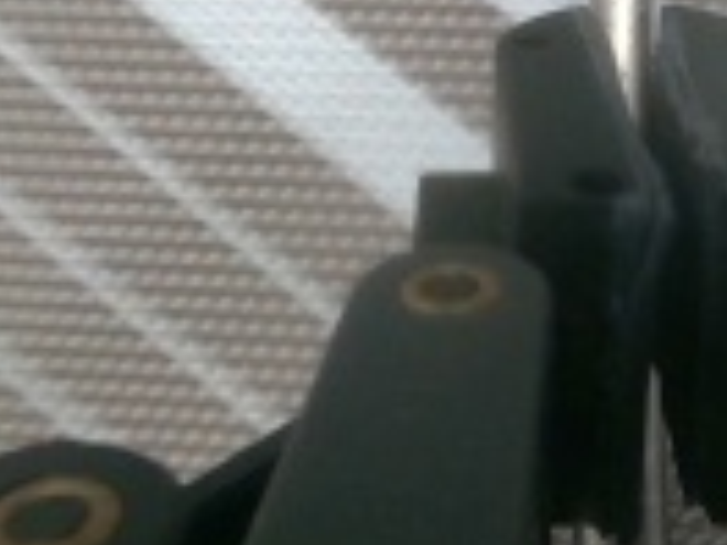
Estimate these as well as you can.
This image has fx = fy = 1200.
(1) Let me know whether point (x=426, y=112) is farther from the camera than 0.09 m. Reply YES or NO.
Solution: YES
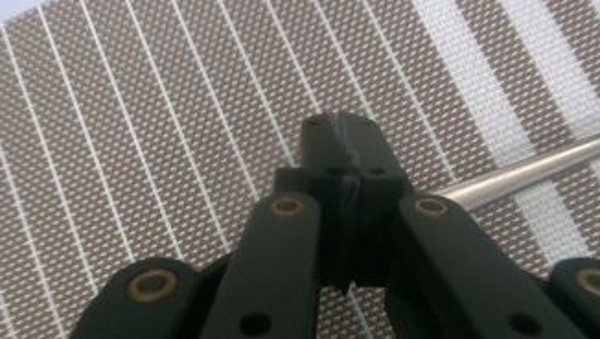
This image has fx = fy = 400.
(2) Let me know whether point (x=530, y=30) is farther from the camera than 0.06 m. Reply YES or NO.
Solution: YES
